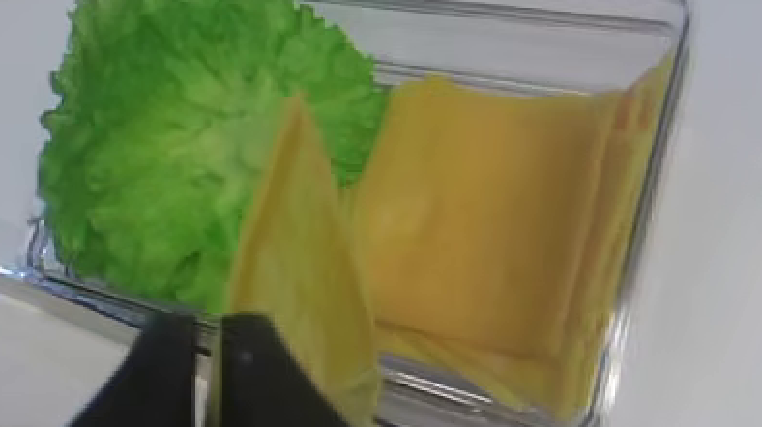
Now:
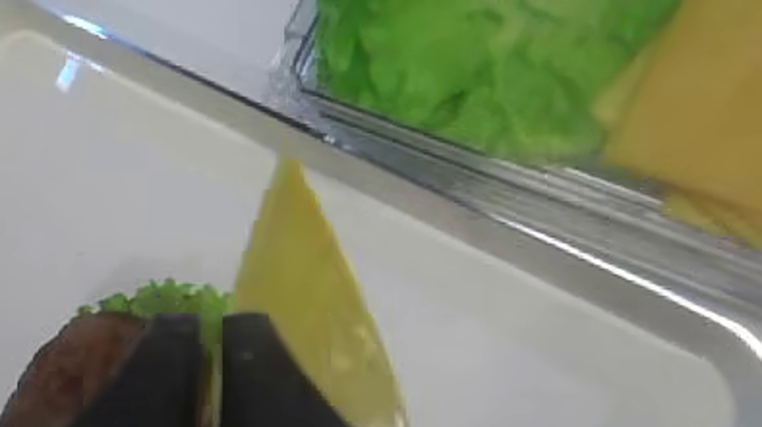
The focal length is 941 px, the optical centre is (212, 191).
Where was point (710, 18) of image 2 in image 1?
[397, 158]
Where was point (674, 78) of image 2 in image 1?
[372, 218]
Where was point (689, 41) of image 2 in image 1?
[382, 182]
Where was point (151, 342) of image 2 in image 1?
on the gripper
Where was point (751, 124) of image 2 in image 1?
[437, 255]
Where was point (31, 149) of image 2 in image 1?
out of view
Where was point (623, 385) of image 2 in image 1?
out of view
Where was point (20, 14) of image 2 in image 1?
out of view
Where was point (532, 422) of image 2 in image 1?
out of view
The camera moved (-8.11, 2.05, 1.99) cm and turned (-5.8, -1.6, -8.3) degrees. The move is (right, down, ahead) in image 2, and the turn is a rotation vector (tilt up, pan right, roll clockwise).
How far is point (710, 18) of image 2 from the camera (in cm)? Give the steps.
In image 1: (397, 158)
Lens distortion: small
With the camera's turn undone = (397, 158) rotated by (5.8, 1.6, 8.3) degrees = (436, 91)
Shift in x = 436 - 710 = -274 px
Pixels from centre = 436 - 212 = 224 px
Depth = (focal length · move right - pixels from centre · move ahead) / shift = (941 · (-8.11) - 224 · 1.99) / (-274) = (-7631.51 - 445.76) / (-274) = -8077.27 / (-274) = 29.5 cm
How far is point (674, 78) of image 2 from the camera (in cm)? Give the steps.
In image 1: (372, 218)
Lens distortion: small
With the camera's turn undone = (372, 218) rotated by (5.8, 1.6, 8.3) degrees = (401, 148)
Shift in x = 401 - 674 = -273 px
Pixels from centre = 401 - 212 = 189 px
Depth = (focal length · move right - pixels from centre · move ahead) / shift = (941 · (-8.11) - 189 · 1.99) / (-273) = (-7631.51 - 376.11) / (-273) = -8007.62 / (-273) = 29.3 cm
